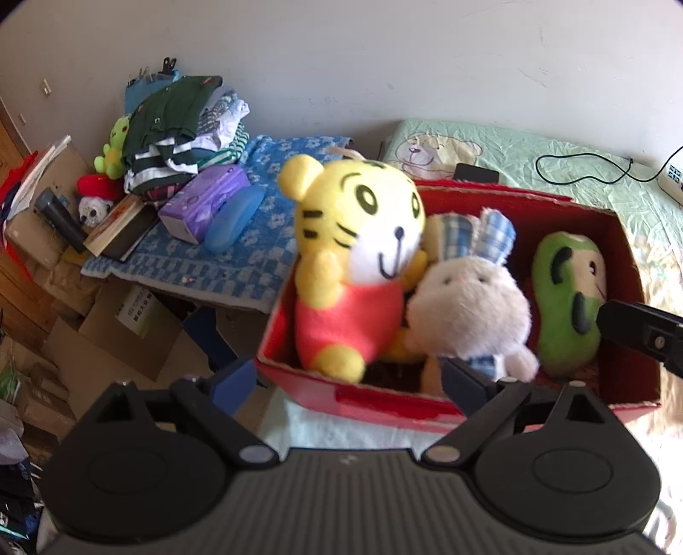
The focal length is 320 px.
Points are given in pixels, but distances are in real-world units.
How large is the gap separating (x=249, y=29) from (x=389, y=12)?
1.001ft

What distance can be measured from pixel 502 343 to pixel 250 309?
1.044 feet

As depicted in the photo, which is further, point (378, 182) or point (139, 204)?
point (139, 204)

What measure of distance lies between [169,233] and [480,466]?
2.039 feet

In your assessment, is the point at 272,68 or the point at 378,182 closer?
the point at 378,182

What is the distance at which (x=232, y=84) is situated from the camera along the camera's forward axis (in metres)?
0.632

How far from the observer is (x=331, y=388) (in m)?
0.194

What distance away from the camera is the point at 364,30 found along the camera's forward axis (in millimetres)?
463

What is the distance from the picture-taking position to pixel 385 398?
0.582ft

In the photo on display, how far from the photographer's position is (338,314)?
214 millimetres

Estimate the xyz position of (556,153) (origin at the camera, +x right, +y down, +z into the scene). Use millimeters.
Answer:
(389, -247, 477)

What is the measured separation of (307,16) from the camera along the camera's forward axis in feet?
1.499

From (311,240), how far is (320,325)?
5.8 centimetres

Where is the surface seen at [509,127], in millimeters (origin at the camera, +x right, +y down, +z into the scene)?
(323, -321, 537)

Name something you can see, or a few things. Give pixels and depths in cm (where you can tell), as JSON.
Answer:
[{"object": "box", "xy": [426, 410]}, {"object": "green toy", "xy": [563, 299], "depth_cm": 21.0}, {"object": "white rabbit", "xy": [469, 299], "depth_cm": 17.8}, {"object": "yellow tiger", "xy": [362, 239], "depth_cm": 19.7}]

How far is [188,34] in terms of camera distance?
0.515 metres

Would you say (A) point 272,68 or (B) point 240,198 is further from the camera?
(A) point 272,68

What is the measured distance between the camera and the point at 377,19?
43.8 centimetres
